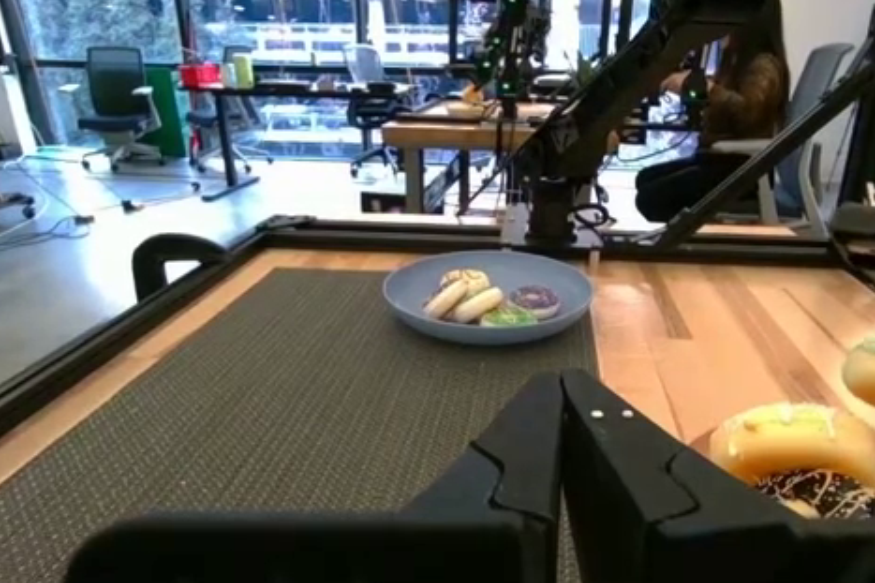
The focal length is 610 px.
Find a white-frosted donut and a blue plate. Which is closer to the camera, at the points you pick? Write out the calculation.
White-frosted donut: pixel (480, 304), depth ≈ 54.2 cm
Blue plate: pixel (514, 269), depth ≈ 67.6 cm
Depths: 54.2 < 67.6
Closer to the camera: white-frosted donut
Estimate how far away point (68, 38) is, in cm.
441.3
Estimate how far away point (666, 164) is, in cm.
275.5
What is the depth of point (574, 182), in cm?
73.0
